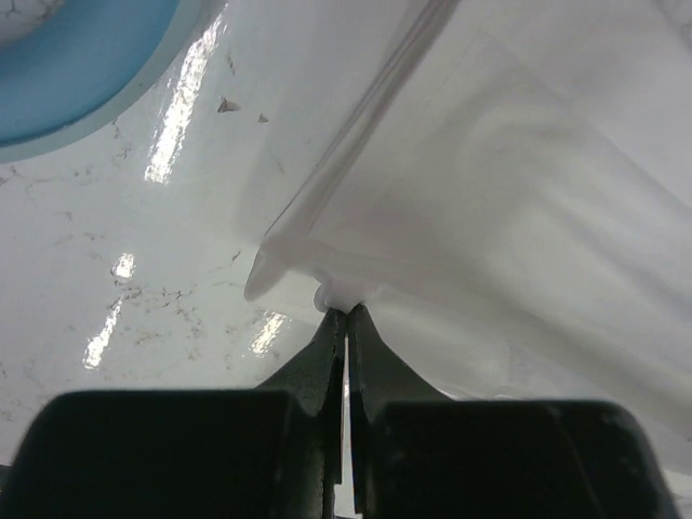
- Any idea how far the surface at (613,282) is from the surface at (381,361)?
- 22.1 centimetres
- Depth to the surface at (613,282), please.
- 25.4 centimetres
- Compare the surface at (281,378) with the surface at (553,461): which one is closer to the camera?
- The surface at (553,461)
